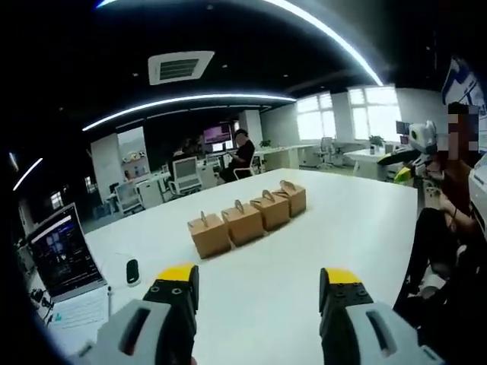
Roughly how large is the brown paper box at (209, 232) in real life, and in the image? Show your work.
Real size: about 13.0 cm
Edges: (202, 211), (216, 254)
Size in the image = sqrt((216 - 202)^2 + (254 - 211)^2) = 45 px
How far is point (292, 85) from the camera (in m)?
3.84
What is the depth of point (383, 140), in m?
2.29
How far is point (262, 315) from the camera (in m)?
0.23
